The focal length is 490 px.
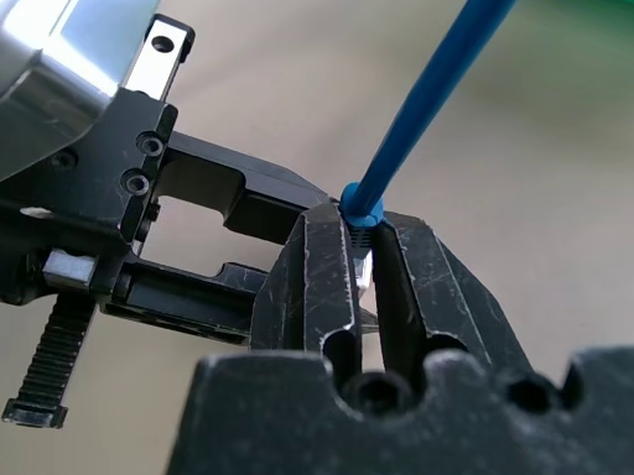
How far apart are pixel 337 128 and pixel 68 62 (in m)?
0.130

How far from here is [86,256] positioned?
0.107 meters

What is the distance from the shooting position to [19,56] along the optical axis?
0.062 metres

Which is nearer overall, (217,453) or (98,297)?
(217,453)

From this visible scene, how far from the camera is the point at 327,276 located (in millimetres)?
80

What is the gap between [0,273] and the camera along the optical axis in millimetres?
103

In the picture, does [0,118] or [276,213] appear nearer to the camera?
[0,118]

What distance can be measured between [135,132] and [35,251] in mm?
33

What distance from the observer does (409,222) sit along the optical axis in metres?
0.104

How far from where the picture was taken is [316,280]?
0.264ft

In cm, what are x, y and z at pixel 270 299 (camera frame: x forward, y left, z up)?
(8.7, 0.8, -1.1)

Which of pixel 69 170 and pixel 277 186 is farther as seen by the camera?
pixel 277 186

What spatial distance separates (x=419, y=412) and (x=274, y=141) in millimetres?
155

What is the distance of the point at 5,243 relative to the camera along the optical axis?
0.100 meters

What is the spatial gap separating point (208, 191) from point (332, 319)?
0.074 meters

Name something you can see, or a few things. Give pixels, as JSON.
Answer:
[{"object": "blue cable", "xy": [426, 105]}]

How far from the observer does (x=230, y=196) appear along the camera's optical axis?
0.432 ft

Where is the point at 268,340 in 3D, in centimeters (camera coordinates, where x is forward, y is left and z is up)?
(7.3, 0.7, -1.5)
